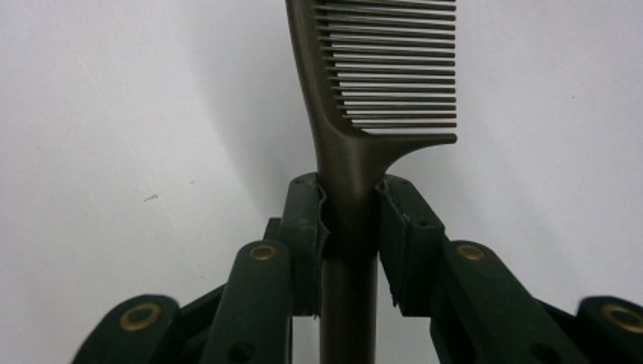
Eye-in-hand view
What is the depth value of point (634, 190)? It's 16.8 cm away.
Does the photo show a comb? Yes
